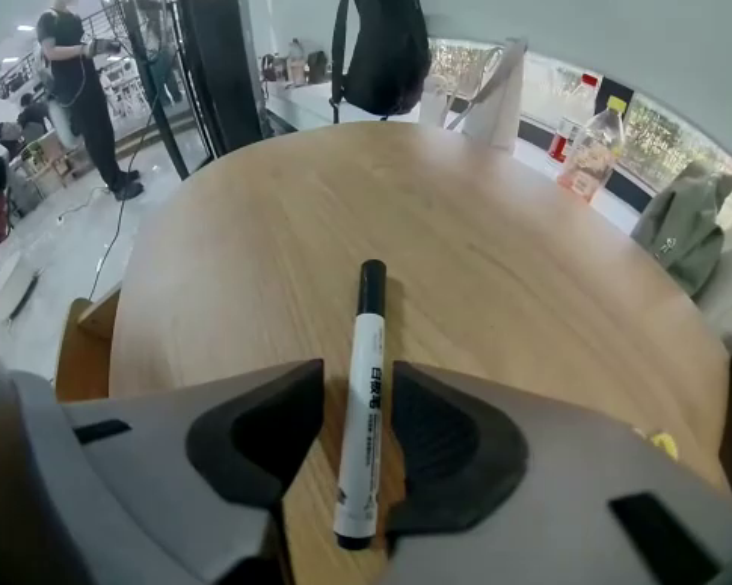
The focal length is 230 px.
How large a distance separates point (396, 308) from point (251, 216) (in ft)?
0.518

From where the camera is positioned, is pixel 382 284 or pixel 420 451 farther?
pixel 382 284

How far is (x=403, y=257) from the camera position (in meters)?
0.165

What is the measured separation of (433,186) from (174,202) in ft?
1.009

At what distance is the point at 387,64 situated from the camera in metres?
0.425

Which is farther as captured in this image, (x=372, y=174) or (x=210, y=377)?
(x=372, y=174)

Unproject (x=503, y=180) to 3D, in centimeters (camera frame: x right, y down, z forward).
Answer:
(17.3, -13.4, 23.7)

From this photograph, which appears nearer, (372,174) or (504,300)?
(504,300)

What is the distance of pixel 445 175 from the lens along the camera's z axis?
236 mm

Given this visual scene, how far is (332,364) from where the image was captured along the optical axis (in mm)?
123

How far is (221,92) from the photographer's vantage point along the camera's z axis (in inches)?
35.49

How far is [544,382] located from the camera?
0.113 metres

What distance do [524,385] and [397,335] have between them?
79 mm

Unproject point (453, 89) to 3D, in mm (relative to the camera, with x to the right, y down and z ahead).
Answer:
(240, -523, 434)

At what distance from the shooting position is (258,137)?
4.046ft

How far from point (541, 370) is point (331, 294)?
13.8 centimetres

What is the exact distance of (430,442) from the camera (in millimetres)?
74

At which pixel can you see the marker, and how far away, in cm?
(364, 388), 10.7 cm
